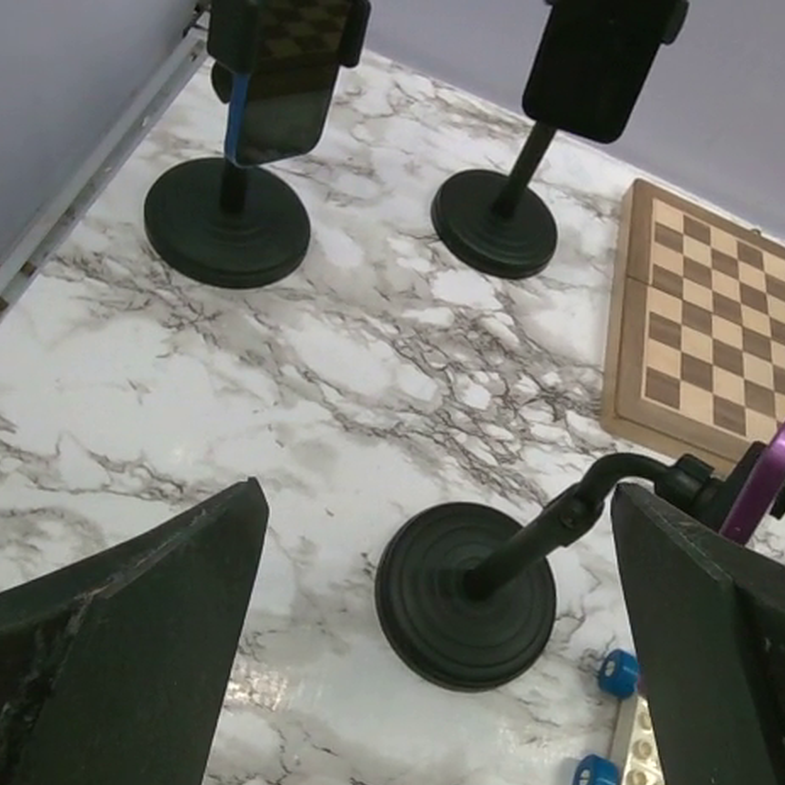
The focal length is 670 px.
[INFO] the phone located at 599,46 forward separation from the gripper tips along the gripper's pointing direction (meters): 0.353
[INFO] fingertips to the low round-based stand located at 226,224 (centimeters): 37.8
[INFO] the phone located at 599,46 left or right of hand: right
